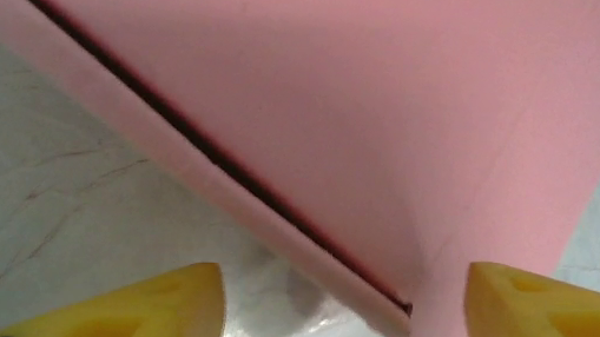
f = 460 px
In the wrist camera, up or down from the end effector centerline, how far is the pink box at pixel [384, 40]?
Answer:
Up by 0.043 m.
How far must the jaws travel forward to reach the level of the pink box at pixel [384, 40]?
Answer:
0.029 m.
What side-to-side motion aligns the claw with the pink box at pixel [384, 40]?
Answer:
Right by 0.009 m.
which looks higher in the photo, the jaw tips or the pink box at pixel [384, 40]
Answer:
The pink box at pixel [384, 40].
